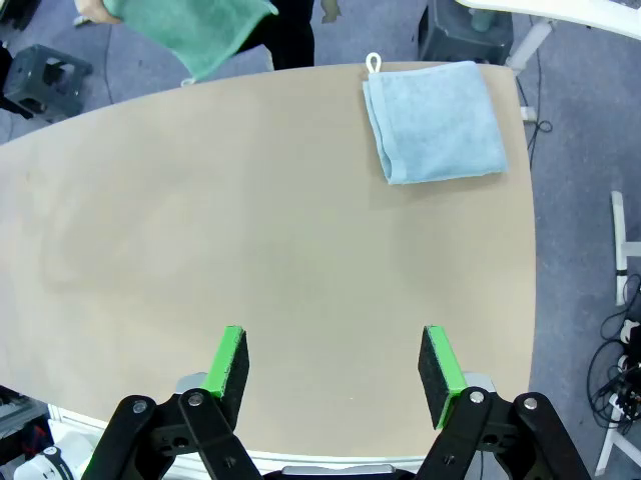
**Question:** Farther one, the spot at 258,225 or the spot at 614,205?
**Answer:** the spot at 614,205

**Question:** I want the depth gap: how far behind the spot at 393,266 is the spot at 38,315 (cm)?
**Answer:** 8.9 cm

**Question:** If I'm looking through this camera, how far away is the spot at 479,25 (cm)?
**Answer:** 89.4 cm

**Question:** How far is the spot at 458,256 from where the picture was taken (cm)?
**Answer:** 47.9 cm

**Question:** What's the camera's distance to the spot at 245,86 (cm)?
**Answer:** 52.2 cm

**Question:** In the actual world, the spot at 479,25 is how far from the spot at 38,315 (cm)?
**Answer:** 138.4 cm

